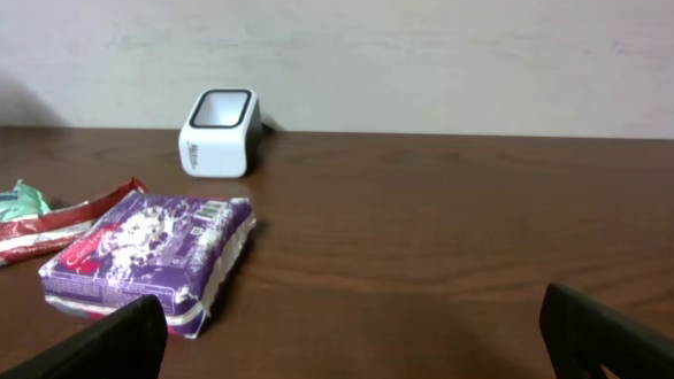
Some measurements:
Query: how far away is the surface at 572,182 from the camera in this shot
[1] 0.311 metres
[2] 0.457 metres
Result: [2]
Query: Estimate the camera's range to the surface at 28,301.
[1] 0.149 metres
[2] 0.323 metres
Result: [2]
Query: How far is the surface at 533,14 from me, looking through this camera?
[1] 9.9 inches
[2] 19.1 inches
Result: [2]
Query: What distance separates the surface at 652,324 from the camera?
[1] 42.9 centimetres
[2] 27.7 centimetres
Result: [2]
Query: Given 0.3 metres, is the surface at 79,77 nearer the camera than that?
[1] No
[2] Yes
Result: [1]
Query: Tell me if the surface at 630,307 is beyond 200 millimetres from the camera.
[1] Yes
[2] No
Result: [1]
